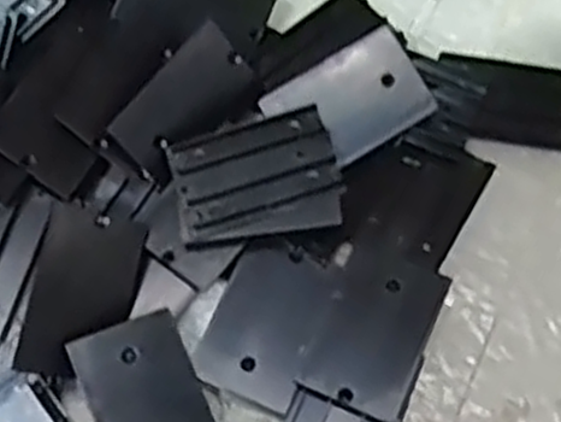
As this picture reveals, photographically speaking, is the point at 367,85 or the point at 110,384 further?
the point at 367,85

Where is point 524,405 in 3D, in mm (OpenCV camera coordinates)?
(81, 65, 310)

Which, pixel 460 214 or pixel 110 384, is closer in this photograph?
pixel 110 384

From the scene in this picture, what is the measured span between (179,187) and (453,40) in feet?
0.434

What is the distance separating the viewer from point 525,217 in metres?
0.338

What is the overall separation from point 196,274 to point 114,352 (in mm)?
39

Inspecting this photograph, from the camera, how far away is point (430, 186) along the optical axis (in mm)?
341

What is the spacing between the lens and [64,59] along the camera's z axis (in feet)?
1.062

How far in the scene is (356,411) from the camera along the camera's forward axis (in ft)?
0.994

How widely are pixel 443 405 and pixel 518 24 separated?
0.531 feet

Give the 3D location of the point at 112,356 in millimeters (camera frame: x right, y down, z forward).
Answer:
(-55, 47, 302)

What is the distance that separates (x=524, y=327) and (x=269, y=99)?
4.74 inches

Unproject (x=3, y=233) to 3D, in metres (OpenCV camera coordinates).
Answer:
(-0.094, 0.008, 0.312)

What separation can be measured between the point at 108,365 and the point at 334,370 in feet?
0.243

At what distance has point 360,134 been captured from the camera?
0.333 metres

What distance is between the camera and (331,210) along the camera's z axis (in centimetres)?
31.4

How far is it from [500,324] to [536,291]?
0.72 inches

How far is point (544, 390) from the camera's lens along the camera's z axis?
313 millimetres

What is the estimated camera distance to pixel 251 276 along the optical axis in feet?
1.055

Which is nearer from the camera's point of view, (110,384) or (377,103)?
(110,384)

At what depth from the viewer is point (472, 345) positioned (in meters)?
0.320
